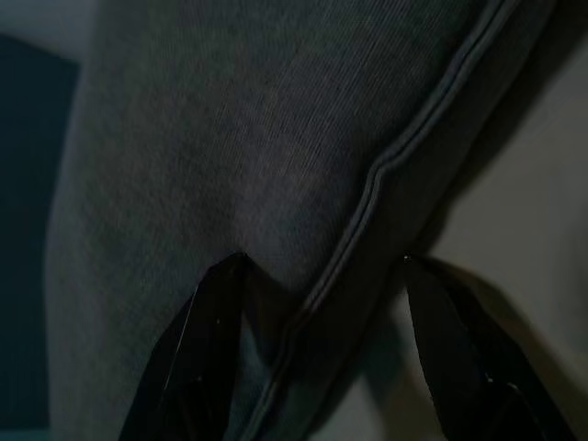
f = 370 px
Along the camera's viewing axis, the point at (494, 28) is 7.6 cm out.
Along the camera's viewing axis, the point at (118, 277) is 11.3 cm out.
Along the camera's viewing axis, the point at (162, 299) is 10.9 cm out.
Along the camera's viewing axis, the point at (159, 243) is 10.9 cm out.
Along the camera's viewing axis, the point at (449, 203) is 10.4 cm out.
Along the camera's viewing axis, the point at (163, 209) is 10.8 cm out.
